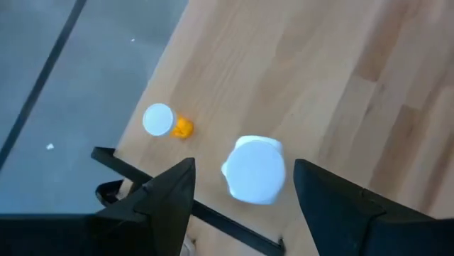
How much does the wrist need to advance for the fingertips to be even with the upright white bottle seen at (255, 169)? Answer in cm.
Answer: Approximately 3.3 centimetres.
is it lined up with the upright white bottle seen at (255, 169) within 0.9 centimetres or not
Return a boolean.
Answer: false
